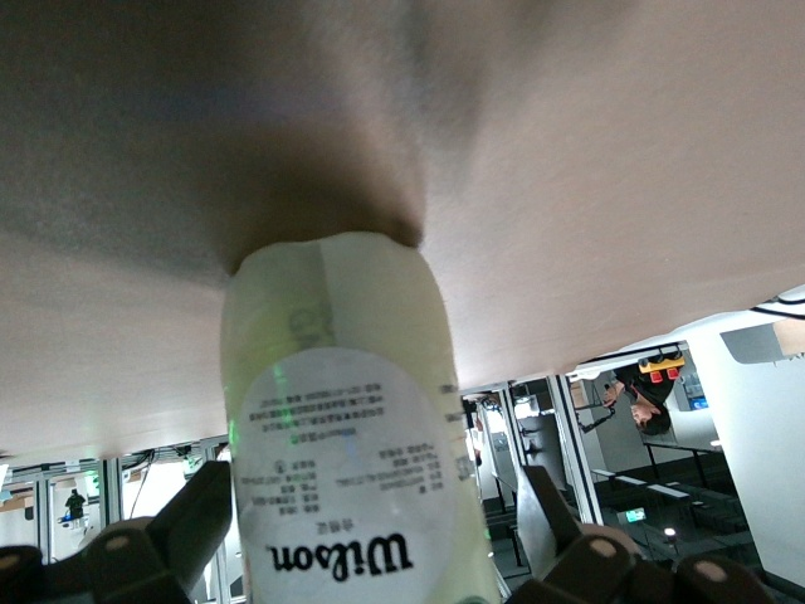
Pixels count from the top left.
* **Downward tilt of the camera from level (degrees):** 14
